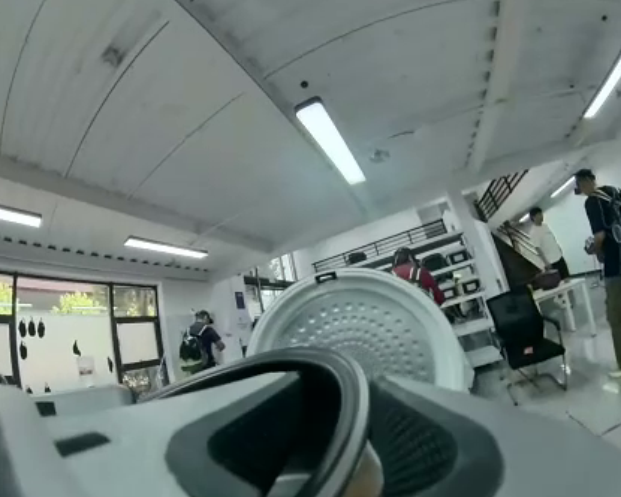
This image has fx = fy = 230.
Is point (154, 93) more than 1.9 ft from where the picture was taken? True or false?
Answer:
true
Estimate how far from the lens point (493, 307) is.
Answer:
5.9 ft
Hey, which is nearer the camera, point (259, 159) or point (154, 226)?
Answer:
point (259, 159)
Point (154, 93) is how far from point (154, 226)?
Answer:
6.0 ft
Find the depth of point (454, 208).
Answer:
10.0 ft
